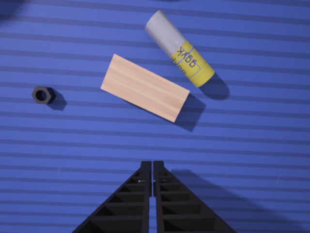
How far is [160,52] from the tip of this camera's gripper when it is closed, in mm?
111

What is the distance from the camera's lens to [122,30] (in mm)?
142

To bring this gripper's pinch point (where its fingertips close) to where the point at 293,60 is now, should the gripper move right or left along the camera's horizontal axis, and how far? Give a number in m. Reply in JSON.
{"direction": "right", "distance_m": 0.140}

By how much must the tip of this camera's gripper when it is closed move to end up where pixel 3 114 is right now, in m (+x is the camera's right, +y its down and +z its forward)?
(-0.153, -0.051, 0.010)

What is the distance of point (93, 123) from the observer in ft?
0.524

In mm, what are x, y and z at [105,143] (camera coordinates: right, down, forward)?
(-54, 29, 165)

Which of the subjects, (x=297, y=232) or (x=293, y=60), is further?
(x=297, y=232)

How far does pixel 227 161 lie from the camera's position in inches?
6.78

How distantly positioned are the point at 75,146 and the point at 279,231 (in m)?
0.272

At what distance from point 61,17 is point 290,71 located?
227 mm

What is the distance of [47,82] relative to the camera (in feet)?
0.492

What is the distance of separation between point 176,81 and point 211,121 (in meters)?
0.058

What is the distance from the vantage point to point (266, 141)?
0.553 ft

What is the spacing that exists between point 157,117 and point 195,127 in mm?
43

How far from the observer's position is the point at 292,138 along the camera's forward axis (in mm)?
168

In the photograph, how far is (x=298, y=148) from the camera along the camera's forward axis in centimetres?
17.1

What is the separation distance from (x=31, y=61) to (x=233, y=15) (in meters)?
0.196

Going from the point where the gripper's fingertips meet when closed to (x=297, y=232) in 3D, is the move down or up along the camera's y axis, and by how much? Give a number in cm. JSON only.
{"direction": "down", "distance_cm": 10.0}

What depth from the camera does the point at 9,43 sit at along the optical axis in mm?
142

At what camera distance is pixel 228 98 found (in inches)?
6.21

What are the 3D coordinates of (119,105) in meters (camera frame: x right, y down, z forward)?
(-0.036, -0.011, 0.157)

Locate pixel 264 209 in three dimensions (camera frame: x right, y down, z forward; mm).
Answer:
(135, 114, 187)

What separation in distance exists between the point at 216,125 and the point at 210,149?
28 mm

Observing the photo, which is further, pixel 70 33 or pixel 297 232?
pixel 297 232
